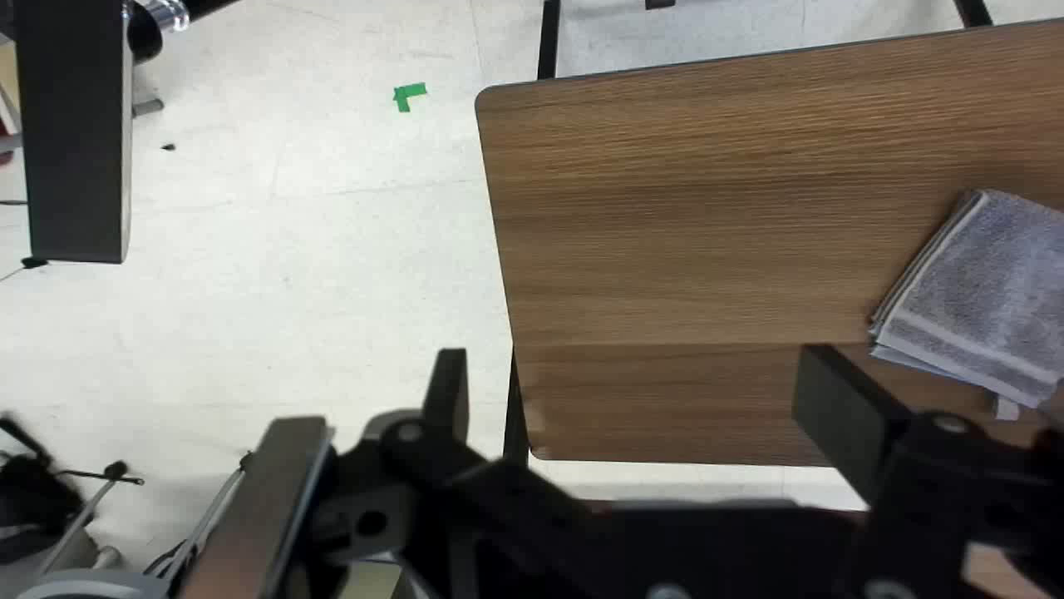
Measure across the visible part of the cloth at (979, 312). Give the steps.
Actual size: about 18.4 cm
Opposite edges: (955, 379), (1022, 198)
Size in pixels = sqrt((1022 - 955)^2 + (379 - 198)^2) = 193 px
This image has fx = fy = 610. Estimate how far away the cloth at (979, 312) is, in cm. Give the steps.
Distance = focal length * actual size / size in pixels = 610 * 18.4 / 193 = 58.2 cm
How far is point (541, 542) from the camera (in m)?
0.08
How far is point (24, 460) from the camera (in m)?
2.08
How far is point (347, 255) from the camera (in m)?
1.50
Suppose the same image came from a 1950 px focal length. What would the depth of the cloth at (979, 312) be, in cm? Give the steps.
Distance = focal length * actual size / size in pixels = 1950 * 18.4 / 193 = 185.9 cm
